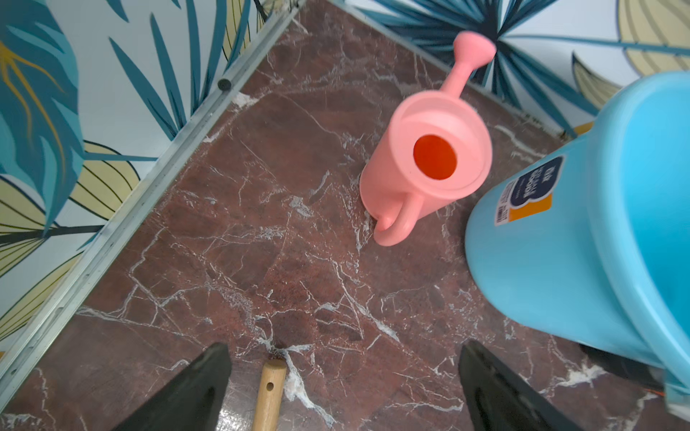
(1) Is the pink watering can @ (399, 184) left or right of the gripper, and by how much? Reply in plain English.
Solution: Maybe 0.047 m to the right.
(2) In the wrist camera's image, what's the vertical gap between the blue bucket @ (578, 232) and the gripper's pointing direction? Reply in plain English.
Solution: 0.006 m up in the wrist view.
(3) How far is the pink watering can beyond where the jaws currently end, along the gripper axis? Reply in plain English.
Solution: The pink watering can is 0.134 m ahead.
(4) Relative to my gripper, is the blue bucket on the left or the right? Reply in plain English.
Solution: It's right for the blue bucket.
(5) Guess how far the blue bucket is from the lens. Reply in plain English.
Solution: That's 0.161 m.
